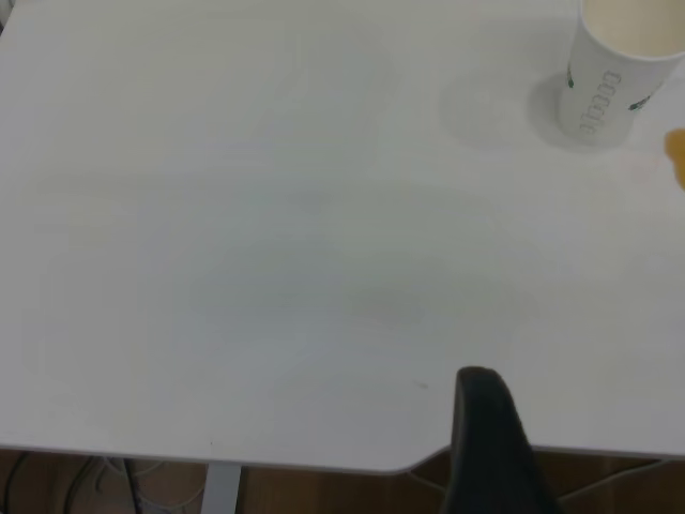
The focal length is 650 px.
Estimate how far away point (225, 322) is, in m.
0.486
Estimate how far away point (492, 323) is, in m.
0.484
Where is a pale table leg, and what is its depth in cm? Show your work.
Location: (219, 498)
Opposite edges: (204, 487), (238, 492)
Span in pixels = √((238 - 204)² + (492 - 487)²) = 34 px
True span ≈ 6.3 cm
Distance from the camera = focal length · true span / span in pixels = 650 · 6.3 / 34 = 120.4 cm
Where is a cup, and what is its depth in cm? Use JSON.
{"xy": [628, 43], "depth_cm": 50.6}
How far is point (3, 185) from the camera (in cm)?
54.1
